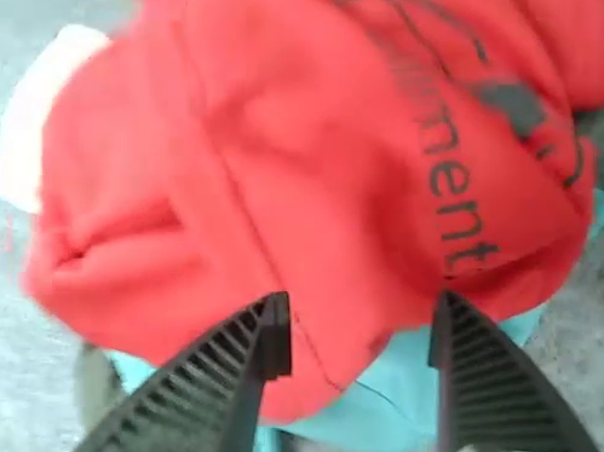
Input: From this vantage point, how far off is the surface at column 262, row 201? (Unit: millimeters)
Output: around 166 millimeters
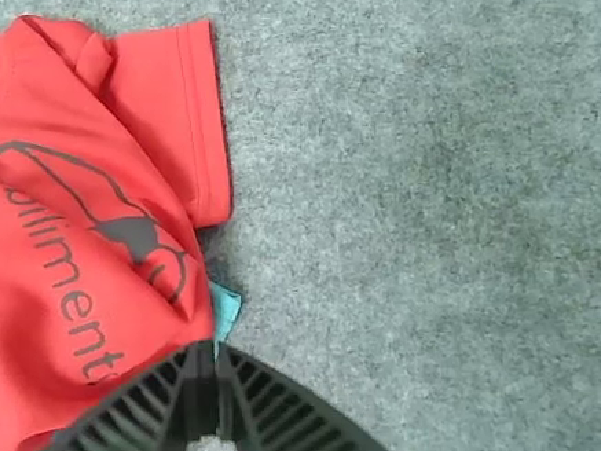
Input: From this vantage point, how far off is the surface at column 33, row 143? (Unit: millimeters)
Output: around 233 millimeters
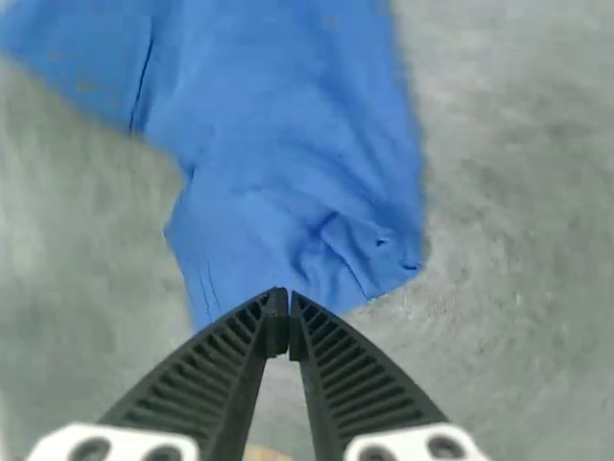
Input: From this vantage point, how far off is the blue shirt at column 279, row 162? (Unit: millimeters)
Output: around 245 millimeters
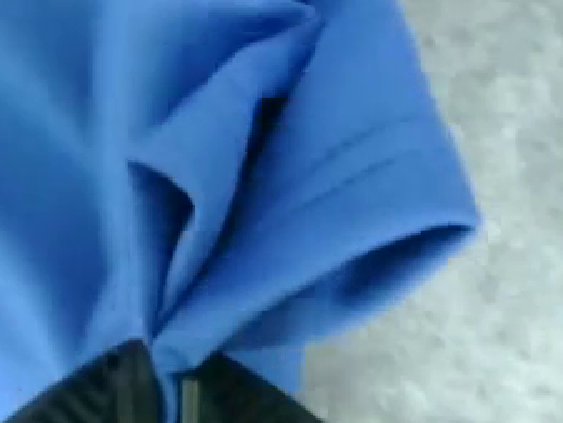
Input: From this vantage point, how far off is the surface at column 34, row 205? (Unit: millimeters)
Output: around 153 millimeters
